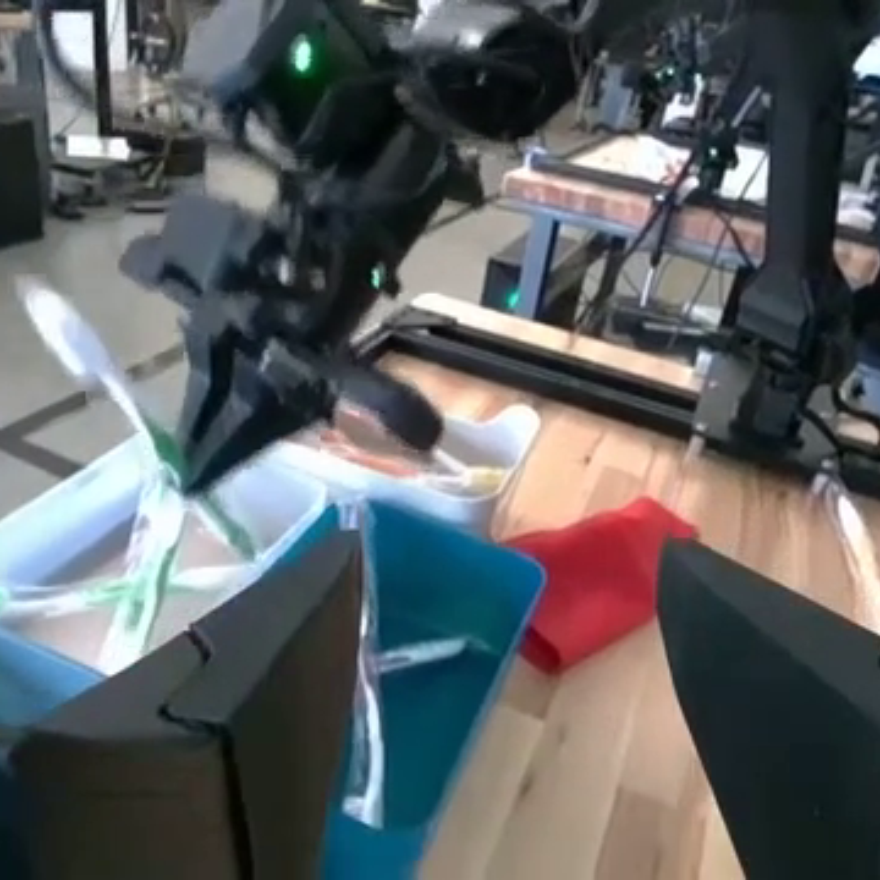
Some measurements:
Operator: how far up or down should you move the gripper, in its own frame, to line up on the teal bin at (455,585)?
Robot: down by 17 cm
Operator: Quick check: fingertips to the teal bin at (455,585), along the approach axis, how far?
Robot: 30 cm
